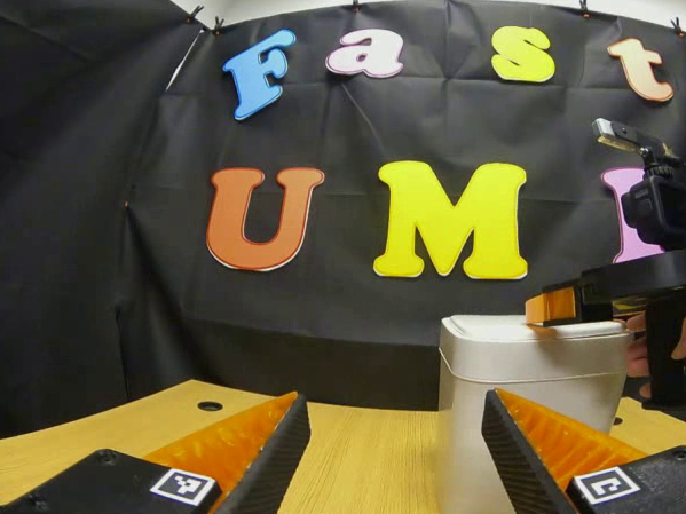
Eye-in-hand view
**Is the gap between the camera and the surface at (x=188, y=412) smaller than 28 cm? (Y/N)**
N

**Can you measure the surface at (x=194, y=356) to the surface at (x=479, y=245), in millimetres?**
They're about 738 mm apart.

